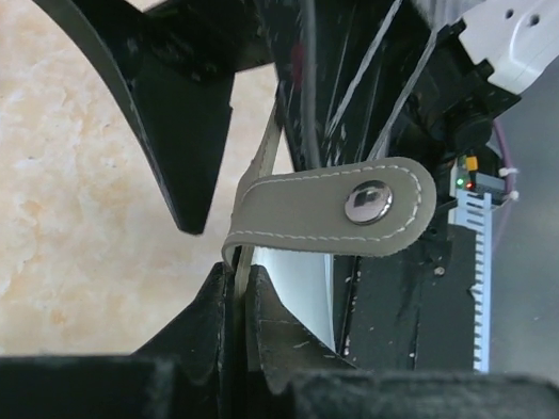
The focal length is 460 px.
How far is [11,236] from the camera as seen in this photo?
0.404 m

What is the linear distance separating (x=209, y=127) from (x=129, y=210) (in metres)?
0.266

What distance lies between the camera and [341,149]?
5.75 inches

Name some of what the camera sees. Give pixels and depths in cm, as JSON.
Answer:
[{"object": "snap", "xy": [367, 202], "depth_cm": 9.1}]

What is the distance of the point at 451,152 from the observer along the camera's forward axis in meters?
0.440

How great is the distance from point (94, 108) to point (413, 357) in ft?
1.332

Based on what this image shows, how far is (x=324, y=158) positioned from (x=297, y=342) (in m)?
0.068

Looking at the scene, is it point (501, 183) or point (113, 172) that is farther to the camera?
point (501, 183)

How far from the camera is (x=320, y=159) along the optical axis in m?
0.138

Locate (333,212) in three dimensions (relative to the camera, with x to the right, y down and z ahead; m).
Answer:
(0.011, 0.001, 0.096)

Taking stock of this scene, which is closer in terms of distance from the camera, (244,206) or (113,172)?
(244,206)

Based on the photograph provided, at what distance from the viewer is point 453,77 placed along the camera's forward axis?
1.270 feet

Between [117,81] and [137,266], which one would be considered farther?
[137,266]

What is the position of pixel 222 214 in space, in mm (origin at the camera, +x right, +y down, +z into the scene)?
(-57, 5, 453)

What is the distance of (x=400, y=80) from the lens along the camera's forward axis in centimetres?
15.8

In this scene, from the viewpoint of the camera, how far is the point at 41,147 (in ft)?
1.485

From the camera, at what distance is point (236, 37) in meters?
0.188

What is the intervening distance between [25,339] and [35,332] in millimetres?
10
